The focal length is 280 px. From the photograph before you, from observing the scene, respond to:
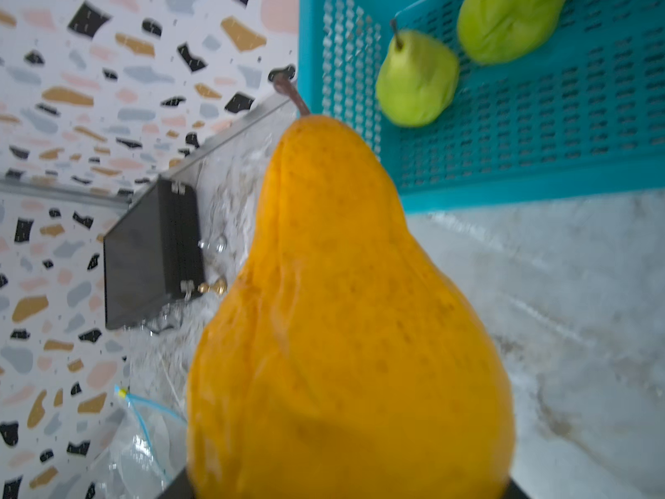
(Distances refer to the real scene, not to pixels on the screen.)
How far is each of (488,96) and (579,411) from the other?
244 mm

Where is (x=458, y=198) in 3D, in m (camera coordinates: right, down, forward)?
(0.112, -0.043, 0.244)

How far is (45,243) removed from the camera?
0.673 m

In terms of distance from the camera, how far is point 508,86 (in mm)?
230

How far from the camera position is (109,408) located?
721 millimetres

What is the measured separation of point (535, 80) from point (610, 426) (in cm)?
24.8

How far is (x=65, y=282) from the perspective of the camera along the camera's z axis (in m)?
0.692

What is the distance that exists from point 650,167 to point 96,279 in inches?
39.10

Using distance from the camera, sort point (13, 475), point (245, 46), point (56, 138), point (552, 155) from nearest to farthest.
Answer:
point (552, 155), point (245, 46), point (56, 138), point (13, 475)

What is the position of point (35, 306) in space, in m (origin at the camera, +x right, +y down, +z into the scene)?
(-0.660, 0.118, 0.649)

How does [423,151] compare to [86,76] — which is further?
[86,76]

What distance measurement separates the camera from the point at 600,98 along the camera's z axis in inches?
7.68

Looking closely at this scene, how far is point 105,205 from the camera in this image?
75.9cm

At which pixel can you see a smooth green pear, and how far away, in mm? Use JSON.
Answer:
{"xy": [418, 80], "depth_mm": 220}

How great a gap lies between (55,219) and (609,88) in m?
0.993

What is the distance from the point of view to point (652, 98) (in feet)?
0.588

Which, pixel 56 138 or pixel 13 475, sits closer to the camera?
pixel 56 138

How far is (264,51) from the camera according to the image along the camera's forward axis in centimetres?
38.8
